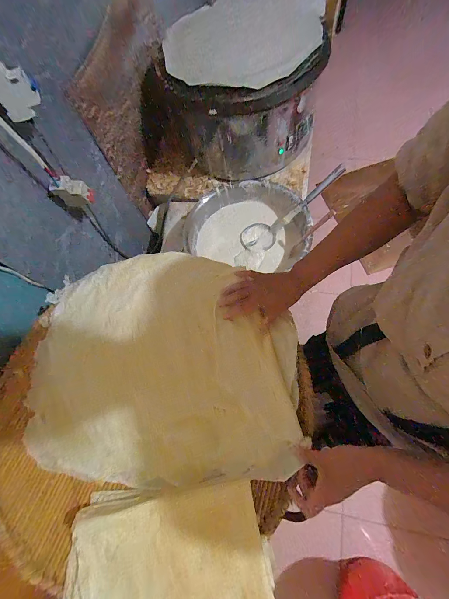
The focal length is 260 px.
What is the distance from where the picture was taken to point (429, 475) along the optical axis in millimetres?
317

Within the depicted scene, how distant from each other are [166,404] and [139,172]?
0.856 metres

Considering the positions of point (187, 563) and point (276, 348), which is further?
point (276, 348)

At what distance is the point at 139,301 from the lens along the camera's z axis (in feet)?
1.866

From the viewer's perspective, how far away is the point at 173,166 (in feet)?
3.245

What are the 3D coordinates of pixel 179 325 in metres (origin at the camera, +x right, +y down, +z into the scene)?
(-0.093, 0.056, 0.546)

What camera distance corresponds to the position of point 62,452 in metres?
0.468

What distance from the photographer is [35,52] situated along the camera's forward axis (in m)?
0.556

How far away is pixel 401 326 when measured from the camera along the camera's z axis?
1.014 ft

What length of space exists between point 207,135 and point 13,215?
0.597 m

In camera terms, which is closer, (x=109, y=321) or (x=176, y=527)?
(x=176, y=527)

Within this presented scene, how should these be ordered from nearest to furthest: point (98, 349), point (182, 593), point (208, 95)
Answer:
point (182, 593), point (98, 349), point (208, 95)

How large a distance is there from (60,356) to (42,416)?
11.4 centimetres

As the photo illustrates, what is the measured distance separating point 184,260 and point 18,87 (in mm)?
417

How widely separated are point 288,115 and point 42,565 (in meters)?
1.190

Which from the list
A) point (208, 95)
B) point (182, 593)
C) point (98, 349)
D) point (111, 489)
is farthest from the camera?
point (208, 95)

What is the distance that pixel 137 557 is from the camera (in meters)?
0.383

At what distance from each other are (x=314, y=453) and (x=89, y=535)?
37.4 cm

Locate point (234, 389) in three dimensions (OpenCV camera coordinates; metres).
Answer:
(0.020, 0.176, 0.492)

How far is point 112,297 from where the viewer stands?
0.578 m

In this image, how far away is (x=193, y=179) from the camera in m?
1.009

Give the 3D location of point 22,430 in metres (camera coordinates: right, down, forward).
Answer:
(-0.382, 0.248, 0.498)
